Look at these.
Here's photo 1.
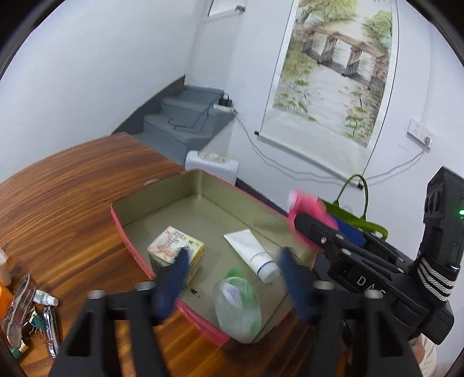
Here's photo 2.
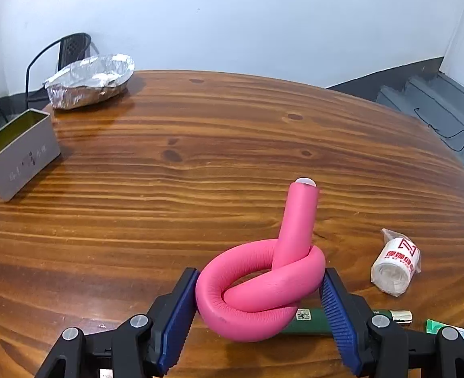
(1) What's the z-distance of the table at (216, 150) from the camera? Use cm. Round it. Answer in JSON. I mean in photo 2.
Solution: {"result_cm": 30}
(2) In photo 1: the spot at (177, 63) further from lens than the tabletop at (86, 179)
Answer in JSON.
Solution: {"result": true}
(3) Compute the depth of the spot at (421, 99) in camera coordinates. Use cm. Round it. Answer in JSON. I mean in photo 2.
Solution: {"result_cm": 131}
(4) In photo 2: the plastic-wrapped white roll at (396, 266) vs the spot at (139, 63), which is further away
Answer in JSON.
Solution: {"result": "spot at (139, 63)"}
